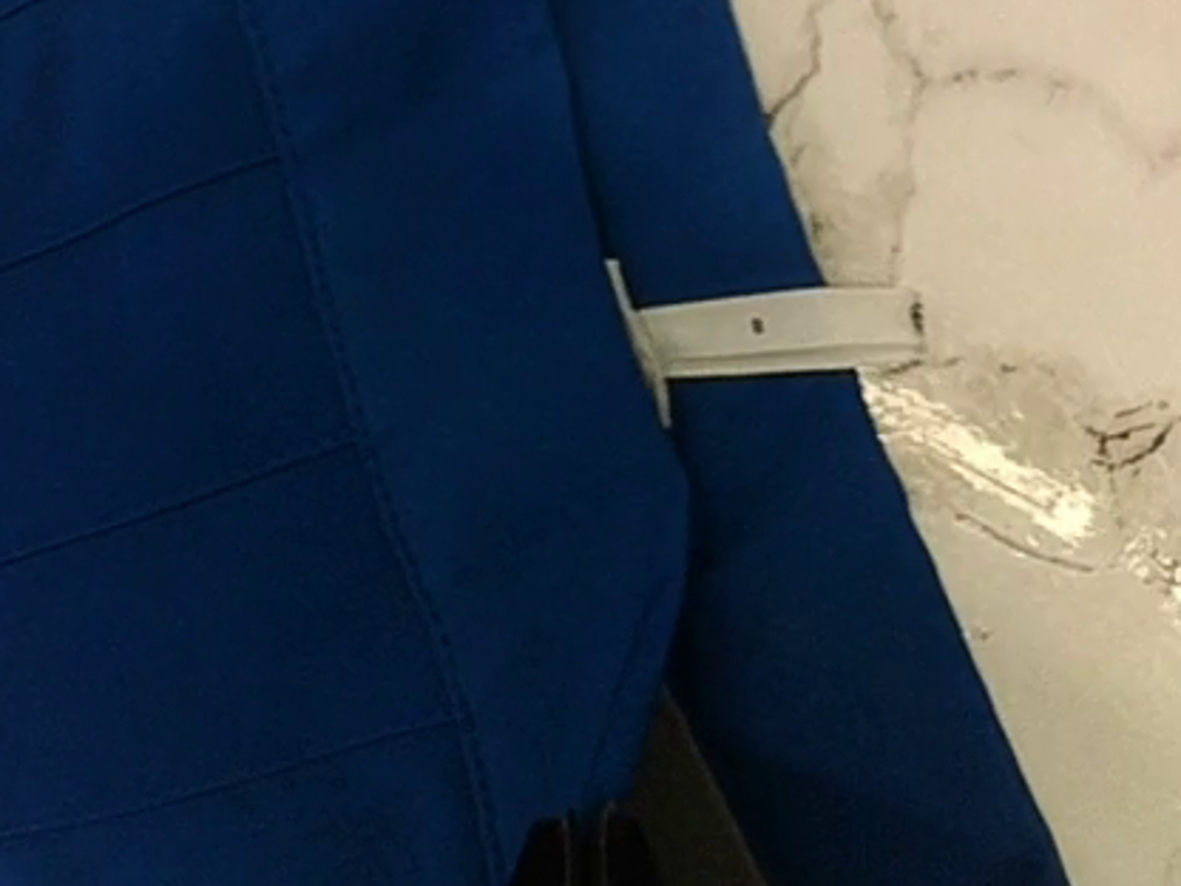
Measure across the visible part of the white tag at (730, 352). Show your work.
Actual span ≈ 3.6 cm
Edge pixels: (635, 343), (897, 369)
Span in the image = √((897 - 635)² + (369 - 343)²) = 263 px
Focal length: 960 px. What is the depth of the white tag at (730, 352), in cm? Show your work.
Distance = focal length · actual span / span in the image = 960 · 3.6 / 263 = 13.1 cm
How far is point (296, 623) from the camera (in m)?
0.132
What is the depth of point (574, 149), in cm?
13.0
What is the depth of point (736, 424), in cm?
12.7
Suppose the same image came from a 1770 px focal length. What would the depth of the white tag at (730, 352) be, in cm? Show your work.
Distance = focal length · actual span / span in the image = 1770 · 3.6 / 263 = 24.2 cm
